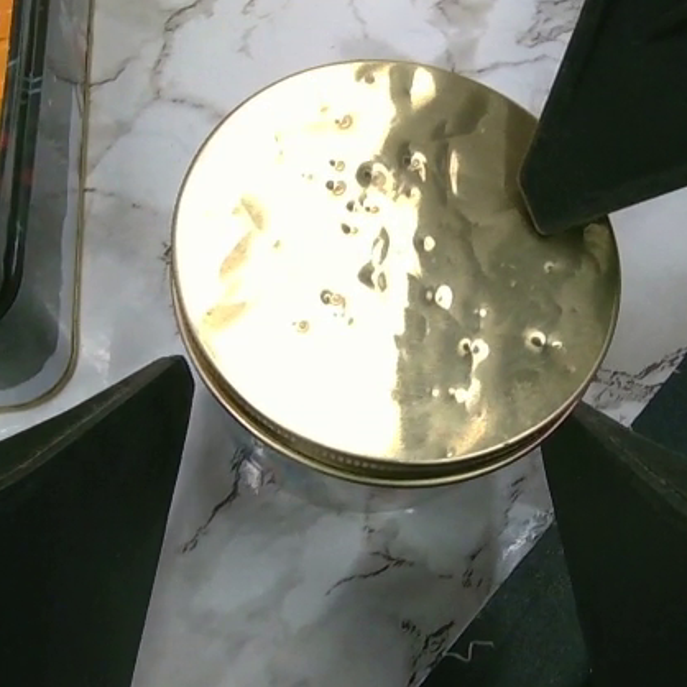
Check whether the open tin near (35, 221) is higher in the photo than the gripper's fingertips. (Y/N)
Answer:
Y.
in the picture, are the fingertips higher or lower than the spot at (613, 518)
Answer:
Higher.
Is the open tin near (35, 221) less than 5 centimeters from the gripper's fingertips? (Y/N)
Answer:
N.
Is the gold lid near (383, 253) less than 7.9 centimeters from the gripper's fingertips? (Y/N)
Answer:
Y.
